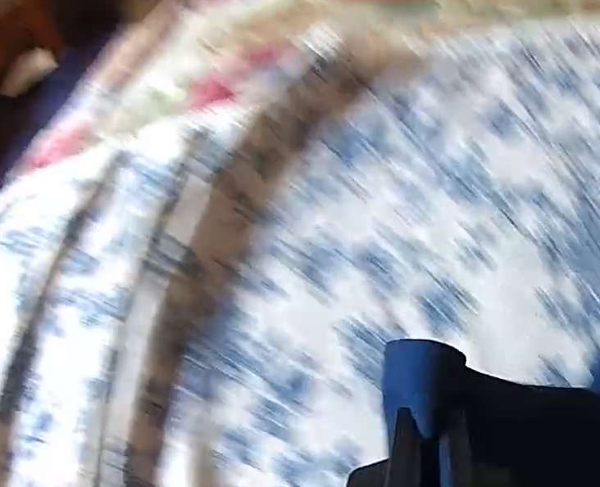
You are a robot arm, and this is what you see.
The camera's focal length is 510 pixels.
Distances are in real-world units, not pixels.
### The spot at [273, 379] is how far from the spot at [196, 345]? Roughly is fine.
59 millimeters

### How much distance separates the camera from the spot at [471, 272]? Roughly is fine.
266 millimeters

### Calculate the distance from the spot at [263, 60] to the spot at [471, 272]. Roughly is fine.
450 millimeters

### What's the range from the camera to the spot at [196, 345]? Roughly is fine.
290 millimeters

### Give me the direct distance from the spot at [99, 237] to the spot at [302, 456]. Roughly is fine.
283 millimeters

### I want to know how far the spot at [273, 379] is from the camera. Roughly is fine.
257 millimeters

